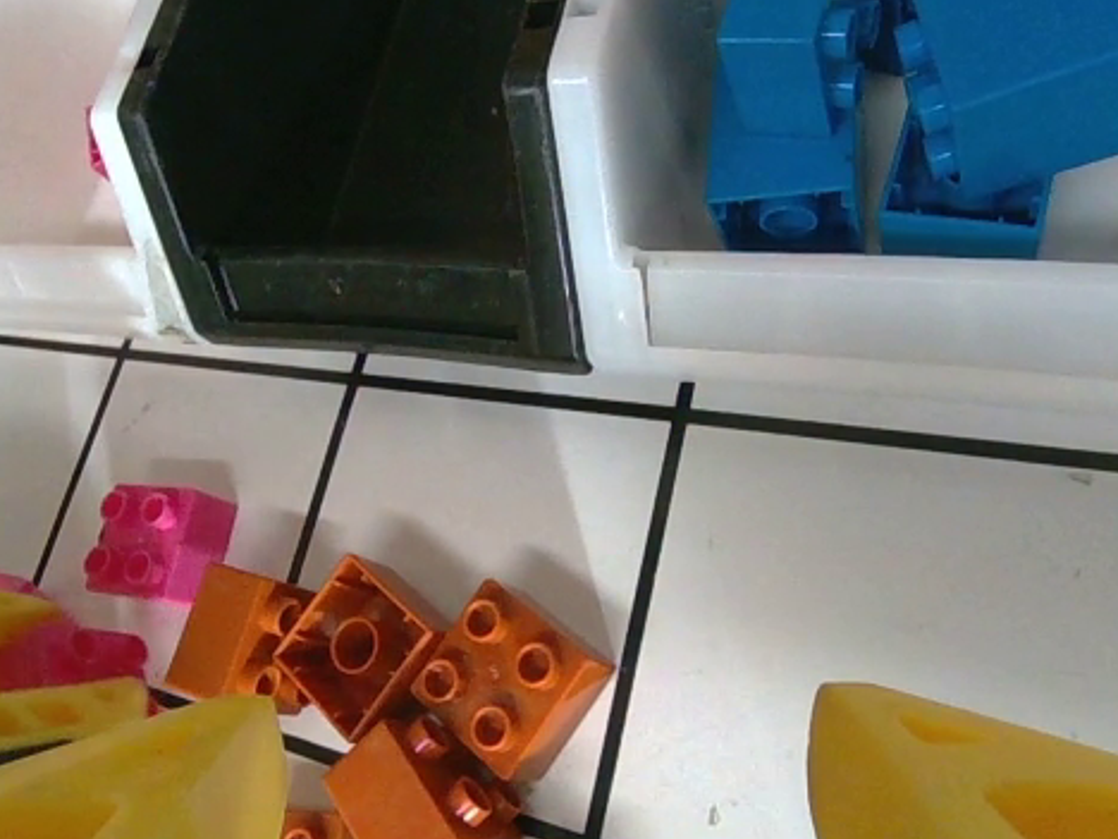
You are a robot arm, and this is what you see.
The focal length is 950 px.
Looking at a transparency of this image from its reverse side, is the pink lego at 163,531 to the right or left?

Right

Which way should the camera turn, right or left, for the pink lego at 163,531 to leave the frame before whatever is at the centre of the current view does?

Right

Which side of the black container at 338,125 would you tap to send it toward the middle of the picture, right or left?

Left

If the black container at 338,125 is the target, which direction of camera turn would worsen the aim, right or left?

Right

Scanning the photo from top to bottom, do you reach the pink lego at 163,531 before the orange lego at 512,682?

Yes

